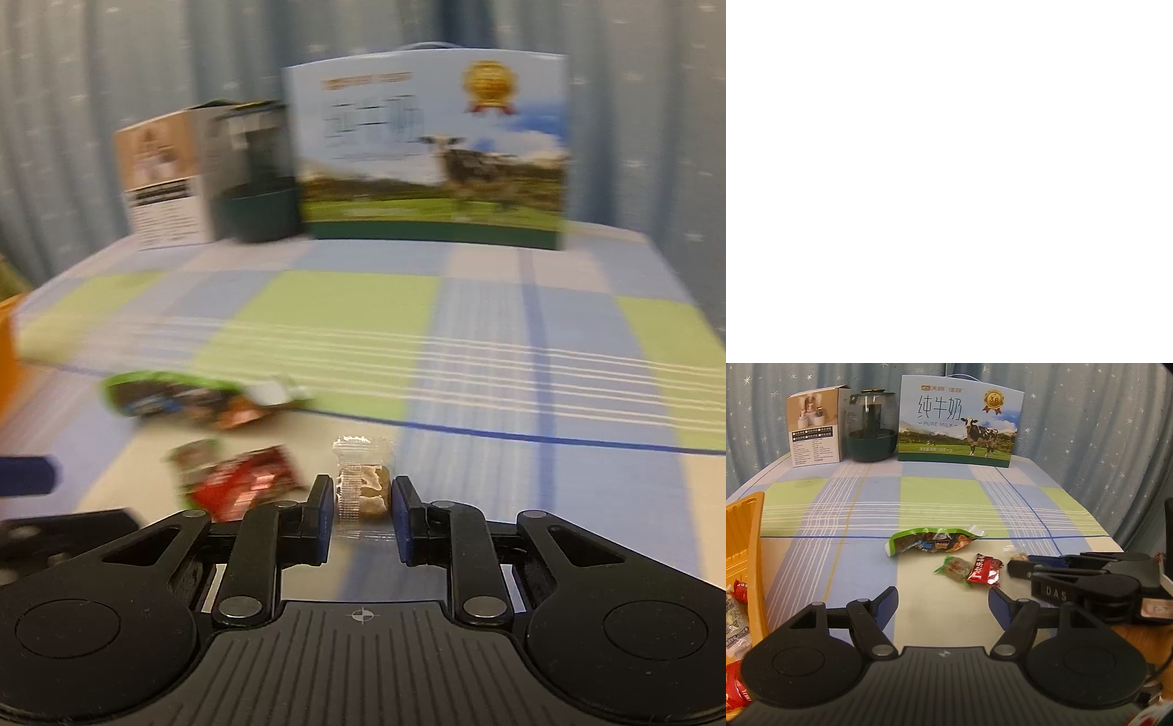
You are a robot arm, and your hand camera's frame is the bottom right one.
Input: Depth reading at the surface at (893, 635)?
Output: approximately 16.1cm
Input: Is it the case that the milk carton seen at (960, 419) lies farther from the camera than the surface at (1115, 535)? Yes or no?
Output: no
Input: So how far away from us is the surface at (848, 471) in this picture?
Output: approximately 38.7cm
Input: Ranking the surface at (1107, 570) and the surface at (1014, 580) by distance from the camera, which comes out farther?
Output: the surface at (1014, 580)
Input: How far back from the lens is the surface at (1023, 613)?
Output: approximately 8.4cm
